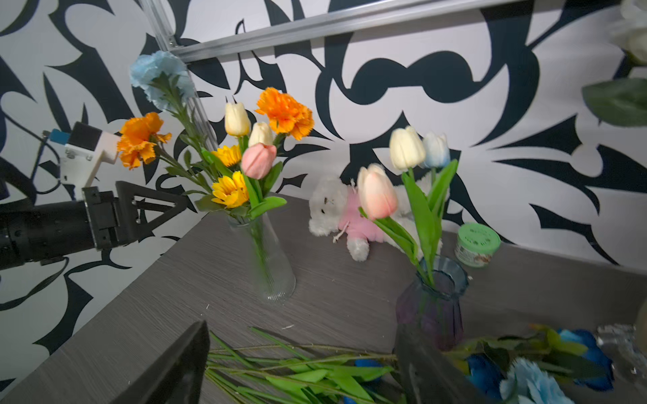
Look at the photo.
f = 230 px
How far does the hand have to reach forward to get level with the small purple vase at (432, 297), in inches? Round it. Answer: About 6 in.
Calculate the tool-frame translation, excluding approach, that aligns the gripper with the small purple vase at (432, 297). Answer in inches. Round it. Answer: Shift 6 in right and 6 in down.
